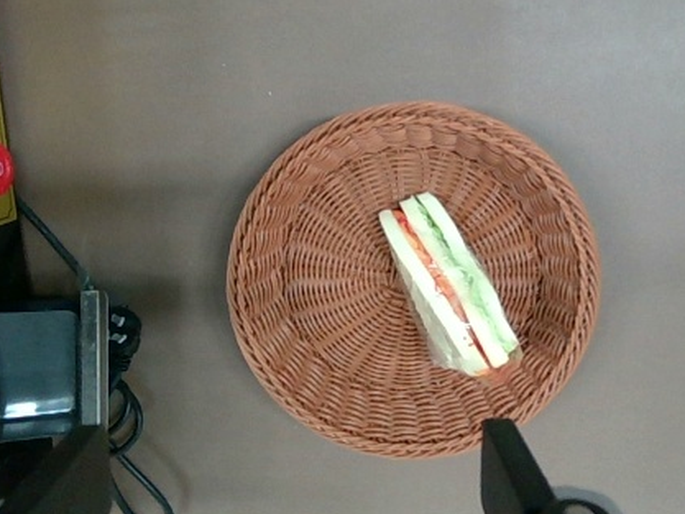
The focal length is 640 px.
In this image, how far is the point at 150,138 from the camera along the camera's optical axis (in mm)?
544

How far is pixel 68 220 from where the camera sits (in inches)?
22.39

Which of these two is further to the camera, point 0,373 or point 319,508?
point 319,508

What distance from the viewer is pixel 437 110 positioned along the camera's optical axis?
46.4cm

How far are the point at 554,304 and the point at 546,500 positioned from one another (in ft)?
1.409

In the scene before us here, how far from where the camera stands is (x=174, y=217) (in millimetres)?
560

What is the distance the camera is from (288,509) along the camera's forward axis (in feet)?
2.054

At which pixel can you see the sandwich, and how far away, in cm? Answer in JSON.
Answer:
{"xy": [447, 283], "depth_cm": 46.1}

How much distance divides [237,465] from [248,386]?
0.268 feet

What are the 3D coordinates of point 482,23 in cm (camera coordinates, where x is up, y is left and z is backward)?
(18.9, -11.3, -49.8)

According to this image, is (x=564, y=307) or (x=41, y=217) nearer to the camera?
(x=564, y=307)

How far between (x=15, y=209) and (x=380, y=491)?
0.414 meters

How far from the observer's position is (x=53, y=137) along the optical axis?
0.551m

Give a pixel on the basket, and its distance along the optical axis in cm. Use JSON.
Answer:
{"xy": [314, 307], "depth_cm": 55.6}

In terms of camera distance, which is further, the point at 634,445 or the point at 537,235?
the point at 634,445

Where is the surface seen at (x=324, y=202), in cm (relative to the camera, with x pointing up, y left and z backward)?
(4.6, 1.4, -53.0)

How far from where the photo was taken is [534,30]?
1.627 ft

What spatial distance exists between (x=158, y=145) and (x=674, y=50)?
43.5 cm

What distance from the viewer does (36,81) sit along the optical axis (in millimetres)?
539
